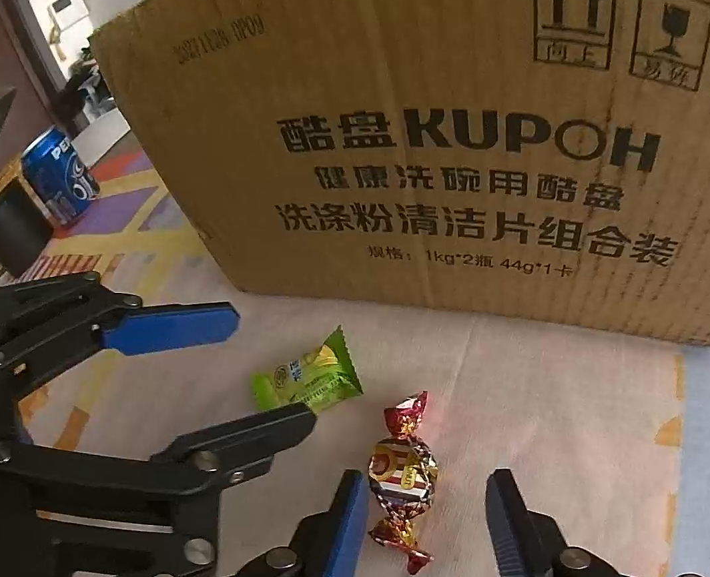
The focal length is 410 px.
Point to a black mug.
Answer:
(14, 231)

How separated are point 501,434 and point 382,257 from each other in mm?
76

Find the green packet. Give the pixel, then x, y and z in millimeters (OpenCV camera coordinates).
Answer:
[307, 374], at (-18, 31, 150)

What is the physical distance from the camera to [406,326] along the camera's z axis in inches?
6.61

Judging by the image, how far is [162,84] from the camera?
0.110 m

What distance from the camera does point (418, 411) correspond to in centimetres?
13.6

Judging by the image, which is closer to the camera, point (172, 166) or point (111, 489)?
point (111, 489)

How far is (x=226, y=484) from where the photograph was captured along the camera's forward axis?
0.101 meters

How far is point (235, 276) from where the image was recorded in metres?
0.193

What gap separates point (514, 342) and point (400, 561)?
0.301 feet

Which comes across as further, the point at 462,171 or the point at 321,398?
the point at 321,398

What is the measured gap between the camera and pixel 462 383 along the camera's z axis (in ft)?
0.476

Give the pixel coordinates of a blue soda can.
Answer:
(59,172)

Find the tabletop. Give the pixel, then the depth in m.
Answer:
[588,417], 0.122 m

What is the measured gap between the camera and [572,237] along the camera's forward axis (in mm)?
110

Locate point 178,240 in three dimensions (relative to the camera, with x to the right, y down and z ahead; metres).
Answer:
(-0.123, -0.037, 0.268)

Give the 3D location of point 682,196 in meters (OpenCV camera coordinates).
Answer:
(0.083, -0.030, 0.082)

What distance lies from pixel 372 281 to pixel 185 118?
0.312ft

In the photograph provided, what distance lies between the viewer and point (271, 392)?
0.512 feet

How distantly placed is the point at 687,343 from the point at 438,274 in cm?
10.6

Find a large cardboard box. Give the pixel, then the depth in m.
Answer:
[488,131], 0.095 m

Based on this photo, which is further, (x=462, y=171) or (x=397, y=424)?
(x=397, y=424)
